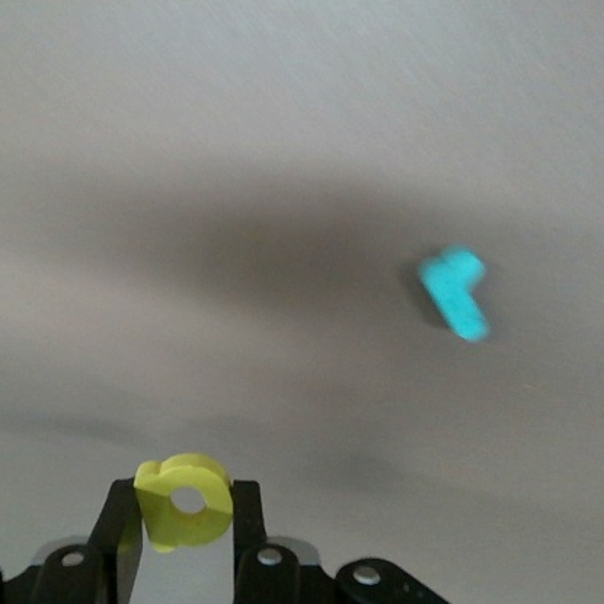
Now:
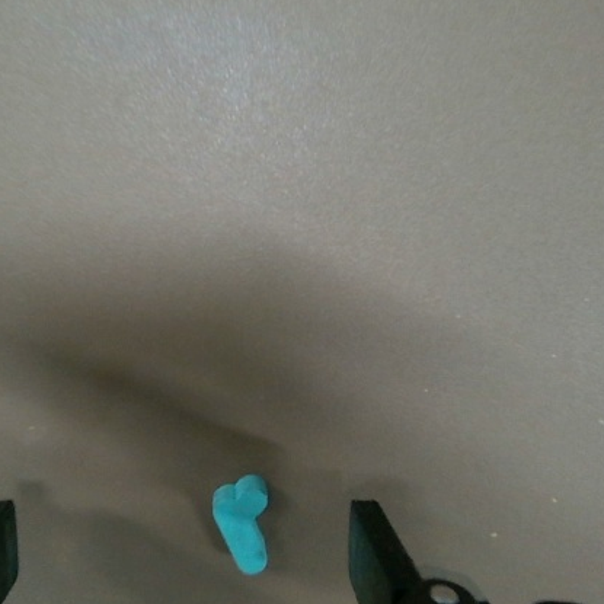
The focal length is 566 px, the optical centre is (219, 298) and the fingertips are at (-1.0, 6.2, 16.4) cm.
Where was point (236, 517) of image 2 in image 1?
[447, 285]
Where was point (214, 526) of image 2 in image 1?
[426, 297]
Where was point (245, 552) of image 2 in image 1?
[463, 319]
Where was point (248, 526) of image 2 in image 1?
[461, 294]
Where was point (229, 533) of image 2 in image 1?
[445, 300]
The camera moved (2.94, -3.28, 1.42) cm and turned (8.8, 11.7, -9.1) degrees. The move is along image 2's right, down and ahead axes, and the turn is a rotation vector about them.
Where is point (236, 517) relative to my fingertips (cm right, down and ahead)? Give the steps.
Same point in image 1: (447, 285)
Lens distortion: small
With the camera's turn undone = (447, 285) rotated by (-8.8, -11.7, 9.1) degrees = (316, 396)
Shift in y = 396 − 517 = -121 px
Pixels from centre = 396 − 298 = 98 px
Depth = (focal length × move down − pixels from centre × move ahead) / shift = (566 × (-3.28) − 98 × 1.42) / (-121) = (-1856.48 − 139.16) / (-121) = -1995.64 / (-121) = 16.5 cm
Right of the camera = (x − centre x) × depth / focal length = (236 − 219) × 16.5 / 566 = 0.5 cm
Down from the camera = (y − centre y) × depth / focal length = (517 − 298) × 16.5 / 566 = 6.4 cm
Offset = (right, down, depth) − fingertips = (0.5, 6.4, 16.5) − (-1.0, 6.2, 16.4) = (1.5, 0.2, 0.1) cm
Would closing now pinch that exact spot? yes
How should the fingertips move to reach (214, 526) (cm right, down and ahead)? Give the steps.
Same point in image 1: (426, 297)
Lens distortion: small
With the camera's turn undone = (426, 297) rotated by (-8.8, -11.7, 9.1) degrees = (296, 405)
Shift in y = 405 − 526 = -121 px
Pixels from centre = 405 − 298 = 107 px
Depth = (focal length × move down − pixels from centre × move ahead) / shift = (566 × (-3.28) − 107 × 1.42) / (-121) = (-1856.48 − 151.94) / (-121) = -2008.42 / (-121) = 16.6 cm
Right of the camera = (x − centre x) × depth / focal length = (214 − 219) × 16.6 / 566 = -0.1 cm
Down from the camera = (y − centre y) × depth / focal length = (526 − 298) × 16.6 / 566 = 6.7 cm
Offset = (right, down, depth) − fingertips = (-0.1, 6.7, 16.6) − (-1.0, 6.2, 16.4) = (0.9, 0.5, 0.2) cm
Would closing now pinch that exact spot? yes
